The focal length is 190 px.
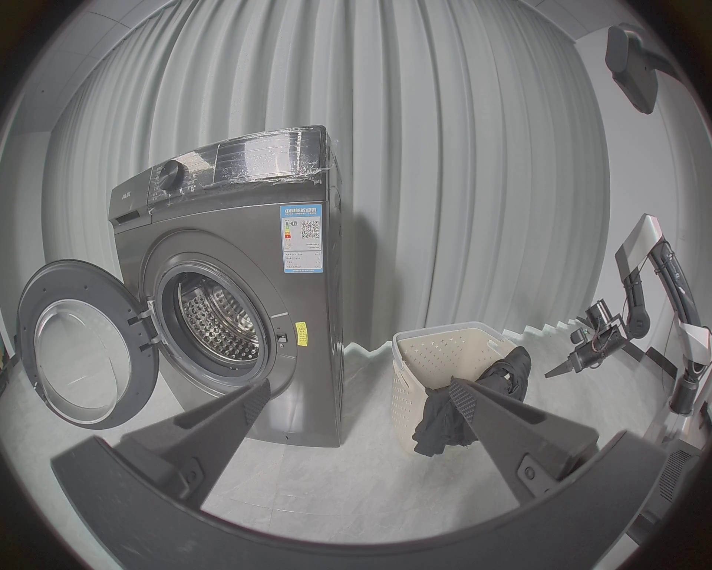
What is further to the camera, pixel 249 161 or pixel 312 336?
pixel 312 336

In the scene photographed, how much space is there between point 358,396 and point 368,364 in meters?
0.216

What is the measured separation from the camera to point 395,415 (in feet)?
1.915

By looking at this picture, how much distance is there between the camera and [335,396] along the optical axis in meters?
0.424

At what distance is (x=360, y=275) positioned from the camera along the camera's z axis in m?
0.915

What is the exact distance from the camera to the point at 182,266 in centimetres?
31.6

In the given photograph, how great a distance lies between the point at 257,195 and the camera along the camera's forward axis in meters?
0.271

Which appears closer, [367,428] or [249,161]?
[249,161]

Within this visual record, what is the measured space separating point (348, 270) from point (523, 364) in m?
0.752

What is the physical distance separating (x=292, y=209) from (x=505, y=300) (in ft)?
4.025

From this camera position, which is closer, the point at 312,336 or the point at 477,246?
the point at 312,336

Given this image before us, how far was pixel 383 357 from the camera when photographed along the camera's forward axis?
992mm

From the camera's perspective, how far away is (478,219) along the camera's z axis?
0.860 meters

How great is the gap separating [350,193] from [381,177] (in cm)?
15.6

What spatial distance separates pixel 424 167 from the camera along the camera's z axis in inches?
29.29

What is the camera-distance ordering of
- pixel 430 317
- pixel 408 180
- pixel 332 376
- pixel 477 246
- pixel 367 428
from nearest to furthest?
pixel 332 376 → pixel 367 428 → pixel 408 180 → pixel 477 246 → pixel 430 317

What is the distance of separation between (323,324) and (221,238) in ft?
0.803

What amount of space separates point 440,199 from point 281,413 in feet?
3.332

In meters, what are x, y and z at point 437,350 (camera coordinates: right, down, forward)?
(0.299, 0.241, 0.648)

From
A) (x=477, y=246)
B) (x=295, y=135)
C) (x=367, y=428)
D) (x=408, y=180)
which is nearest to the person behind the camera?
(x=295, y=135)

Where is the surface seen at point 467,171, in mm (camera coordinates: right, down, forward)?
(514, -520, 728)

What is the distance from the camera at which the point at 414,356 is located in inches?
24.85

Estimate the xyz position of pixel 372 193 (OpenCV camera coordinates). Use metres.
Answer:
(0.072, -0.390, 0.777)
